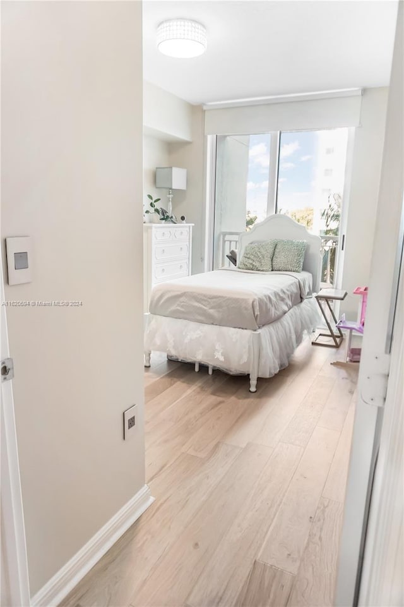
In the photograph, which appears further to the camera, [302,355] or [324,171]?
[324,171]

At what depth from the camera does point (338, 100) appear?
4578mm

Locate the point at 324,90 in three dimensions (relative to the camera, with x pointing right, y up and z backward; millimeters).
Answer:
(1325, 2308, -4574)

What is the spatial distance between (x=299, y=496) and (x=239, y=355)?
127 centimetres

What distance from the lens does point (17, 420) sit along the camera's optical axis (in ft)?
3.90

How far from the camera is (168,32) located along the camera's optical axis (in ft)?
10.2

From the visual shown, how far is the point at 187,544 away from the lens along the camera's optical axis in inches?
64.1

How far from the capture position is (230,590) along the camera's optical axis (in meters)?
1.44

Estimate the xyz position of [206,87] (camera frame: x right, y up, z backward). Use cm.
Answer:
(4, 233, -456)

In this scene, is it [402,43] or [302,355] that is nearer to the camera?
[402,43]

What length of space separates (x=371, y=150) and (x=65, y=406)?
4361 millimetres

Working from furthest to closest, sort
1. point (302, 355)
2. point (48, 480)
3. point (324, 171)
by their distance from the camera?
point (324, 171)
point (302, 355)
point (48, 480)

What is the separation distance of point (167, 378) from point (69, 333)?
2.00 m

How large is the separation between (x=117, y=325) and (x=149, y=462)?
949mm

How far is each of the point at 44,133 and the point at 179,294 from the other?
2223 millimetres

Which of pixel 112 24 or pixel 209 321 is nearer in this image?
pixel 112 24

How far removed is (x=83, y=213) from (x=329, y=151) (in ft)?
13.8

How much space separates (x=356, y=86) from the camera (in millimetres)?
4398

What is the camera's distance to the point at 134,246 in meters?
1.61

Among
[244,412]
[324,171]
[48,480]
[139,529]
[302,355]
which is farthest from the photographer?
[324,171]

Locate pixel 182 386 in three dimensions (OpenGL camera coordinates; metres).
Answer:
(-0.14, -0.62, -3.13)

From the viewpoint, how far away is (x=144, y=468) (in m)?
1.85

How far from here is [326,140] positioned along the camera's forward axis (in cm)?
483
